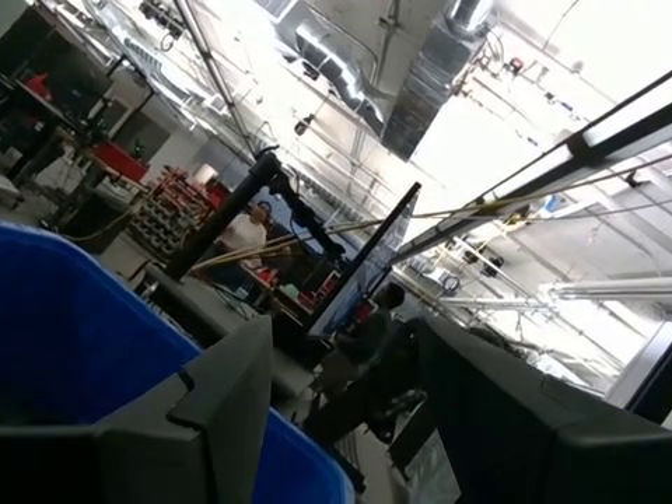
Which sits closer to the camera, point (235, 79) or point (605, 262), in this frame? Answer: Point (605, 262) sits closer.
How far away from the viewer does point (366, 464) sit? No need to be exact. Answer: Somewhere near 3 ft.
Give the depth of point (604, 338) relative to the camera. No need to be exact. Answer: 14 ft from the camera.
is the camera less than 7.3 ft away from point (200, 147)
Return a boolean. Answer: false
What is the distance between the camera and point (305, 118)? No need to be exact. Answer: 16 ft from the camera.
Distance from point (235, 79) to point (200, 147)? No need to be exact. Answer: I get 3 ft.
